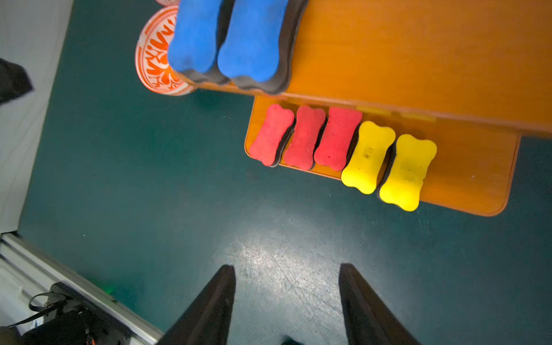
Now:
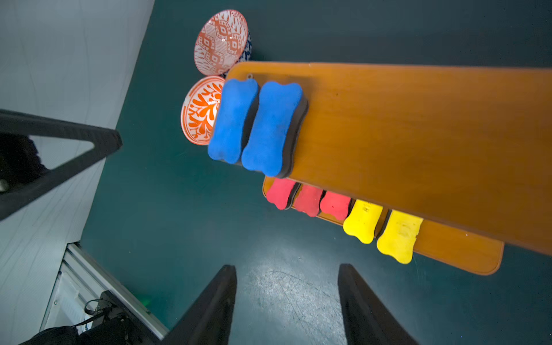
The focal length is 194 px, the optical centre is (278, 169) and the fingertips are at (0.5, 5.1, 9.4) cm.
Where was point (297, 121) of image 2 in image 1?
[295, 9]
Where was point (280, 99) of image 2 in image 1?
out of view
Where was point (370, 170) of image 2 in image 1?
[398, 69]
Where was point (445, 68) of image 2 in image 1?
out of view
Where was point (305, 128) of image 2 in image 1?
[306, 24]
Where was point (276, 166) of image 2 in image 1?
[270, 65]
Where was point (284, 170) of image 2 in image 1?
[281, 75]
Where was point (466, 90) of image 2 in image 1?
out of view
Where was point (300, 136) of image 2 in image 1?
[299, 35]
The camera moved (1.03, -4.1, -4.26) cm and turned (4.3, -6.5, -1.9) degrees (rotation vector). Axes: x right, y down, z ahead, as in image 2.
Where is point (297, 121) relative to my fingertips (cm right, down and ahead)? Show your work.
In image 1: (295, 9)
Lens distortion: small
Without the rotation = (295, 9) rotated by (-4.3, 6.5, 1.9) degrees = (321, 31)
Disparity in y = 31 - 121 = -90 px
Pixels from centre = 31 - 169 = -138 px
Depth = (focal length × move down - pixels from centre × move ahead) / disparity = (194 × (-4.1) - (-138) × (-4.26)) / (-90) = (-795.4 - 587.88) / (-90) = -1383.28 / (-90) = 15.4 cm
Right of the camera ≈ 1.5 cm
Down from the camera ≈ -3.5 cm
From the fingertips = (right, down, depth) - fingertips = (1.5, -3.5, 15.4) - (0.5, 5.1, 9.4) = (1.0, -8.6, 6.0) cm
If I closed now, would that point be between the fingertips? no
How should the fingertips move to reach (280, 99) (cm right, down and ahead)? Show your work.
In image 1: out of view, so can't triangulate
Depth ≈ 15.8 cm
Right of the camera ≈ 0.2 cm
Down from the camera ≈ -5.4 cm
From the fingertips = (right, down, depth) - fingertips = (0.2, -5.4, 15.8) - (0.5, 5.1, 9.4) = (-0.3, -10.5, 6.4) cm
If I closed now, would that point be between the fingertips? no
